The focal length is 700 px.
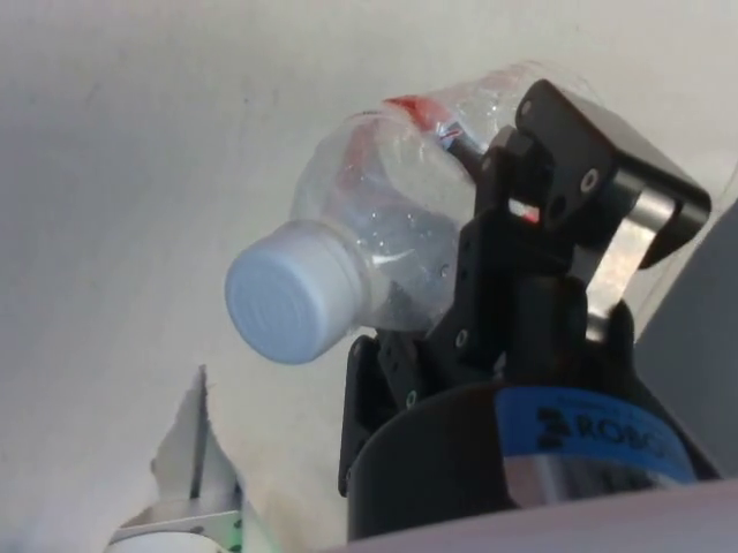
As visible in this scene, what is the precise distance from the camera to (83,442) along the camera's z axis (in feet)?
1.743

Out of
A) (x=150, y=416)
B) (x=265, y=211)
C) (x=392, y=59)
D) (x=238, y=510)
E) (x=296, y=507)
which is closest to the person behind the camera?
(x=392, y=59)

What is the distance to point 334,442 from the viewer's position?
0.632 m

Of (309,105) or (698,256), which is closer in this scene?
(309,105)

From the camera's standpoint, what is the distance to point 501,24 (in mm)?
429

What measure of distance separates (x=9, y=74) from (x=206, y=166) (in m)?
0.112

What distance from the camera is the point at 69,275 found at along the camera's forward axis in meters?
0.439

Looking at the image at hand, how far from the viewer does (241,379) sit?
544mm

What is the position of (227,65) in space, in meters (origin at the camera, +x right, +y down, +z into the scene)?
(-0.079, -0.124, 0.390)

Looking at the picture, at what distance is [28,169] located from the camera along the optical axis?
39.0 centimetres

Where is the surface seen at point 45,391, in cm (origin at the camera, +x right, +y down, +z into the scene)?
(-22.5, 7.1, 49.0)

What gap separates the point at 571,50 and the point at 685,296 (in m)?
0.305

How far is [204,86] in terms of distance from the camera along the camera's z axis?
0.393 m

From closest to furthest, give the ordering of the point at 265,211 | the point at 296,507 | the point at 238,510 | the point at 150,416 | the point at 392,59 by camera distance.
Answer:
the point at 392,59 < the point at 265,211 < the point at 150,416 < the point at 238,510 < the point at 296,507

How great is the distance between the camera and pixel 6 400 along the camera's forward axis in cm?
48.4

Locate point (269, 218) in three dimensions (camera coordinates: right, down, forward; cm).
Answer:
(-6.7, -4.7, 46.1)

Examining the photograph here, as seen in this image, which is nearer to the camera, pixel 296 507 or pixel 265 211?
pixel 265 211

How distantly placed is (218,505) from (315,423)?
0.115 m

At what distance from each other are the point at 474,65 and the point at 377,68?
0.211ft

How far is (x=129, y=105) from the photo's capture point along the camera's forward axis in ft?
1.266

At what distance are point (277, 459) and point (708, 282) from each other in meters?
0.424

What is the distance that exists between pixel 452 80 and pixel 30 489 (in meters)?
0.435

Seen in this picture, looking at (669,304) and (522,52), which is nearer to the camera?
(522,52)
